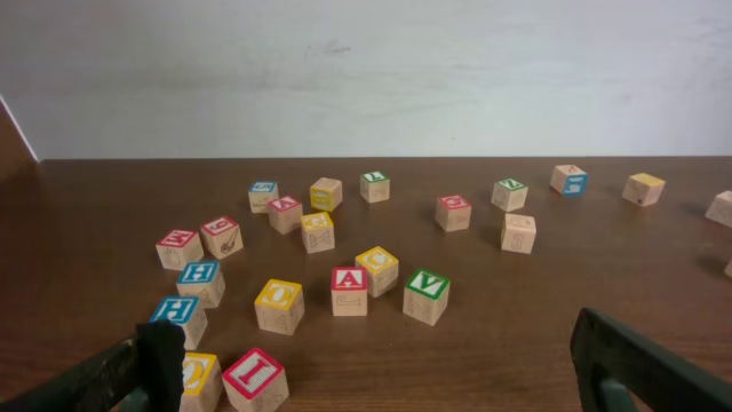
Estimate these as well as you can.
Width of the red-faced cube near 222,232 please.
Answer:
The breadth of the red-faced cube near 222,232 is about 3.7 cm.
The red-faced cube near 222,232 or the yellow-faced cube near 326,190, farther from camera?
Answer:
In terms of distance to the camera, between the red-faced cube near 222,232 and the yellow-faced cube near 326,190 the larger belongs to the yellow-faced cube.
